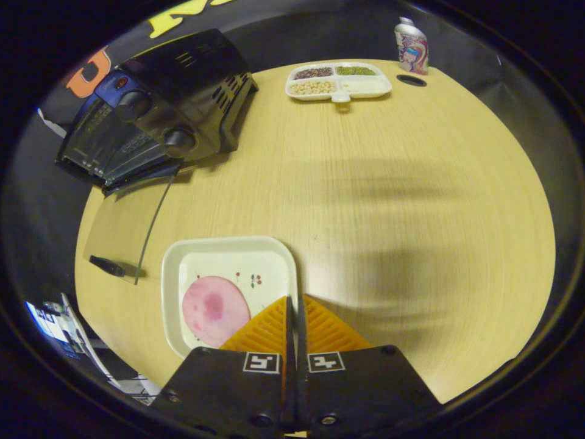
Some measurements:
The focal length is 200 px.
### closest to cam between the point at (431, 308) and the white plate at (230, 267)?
the point at (431, 308)

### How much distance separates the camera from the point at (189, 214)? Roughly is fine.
8in

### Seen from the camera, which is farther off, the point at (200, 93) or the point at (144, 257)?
the point at (144, 257)

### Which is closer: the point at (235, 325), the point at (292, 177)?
the point at (235, 325)

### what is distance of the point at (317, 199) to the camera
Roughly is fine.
7in

